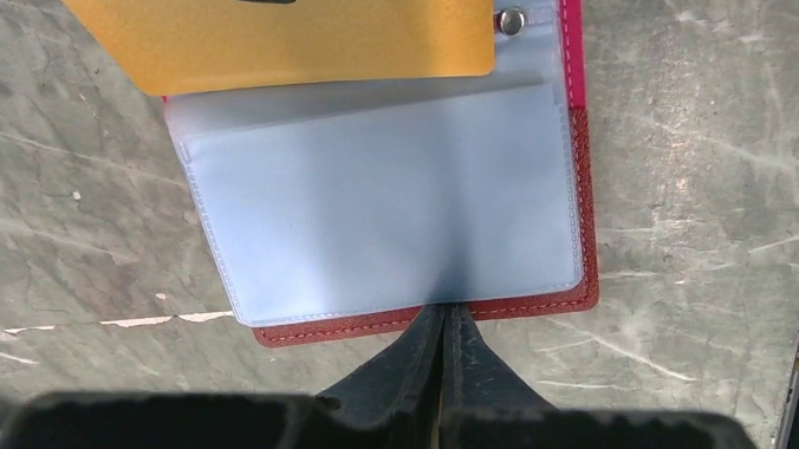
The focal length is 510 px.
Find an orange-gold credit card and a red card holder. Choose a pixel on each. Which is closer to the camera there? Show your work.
Orange-gold credit card: at (383, 21), depth ≈ 10.4 cm
Red card holder: at (578, 299), depth ≈ 14.6 cm
Depths: 10.4 < 14.6
Closer to the camera: orange-gold credit card
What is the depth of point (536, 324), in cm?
15.6
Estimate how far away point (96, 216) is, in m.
0.146
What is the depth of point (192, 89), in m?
0.118
